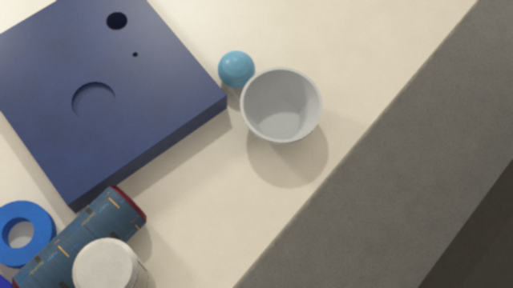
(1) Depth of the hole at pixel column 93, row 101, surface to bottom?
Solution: 0.2 inches
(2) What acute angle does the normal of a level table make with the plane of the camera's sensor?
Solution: 69°
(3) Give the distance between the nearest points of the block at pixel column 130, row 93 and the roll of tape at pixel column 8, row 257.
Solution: 0.8 inches
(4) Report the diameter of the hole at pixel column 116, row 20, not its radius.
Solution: 1.0 inches
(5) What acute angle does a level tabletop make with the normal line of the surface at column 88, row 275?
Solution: 90°
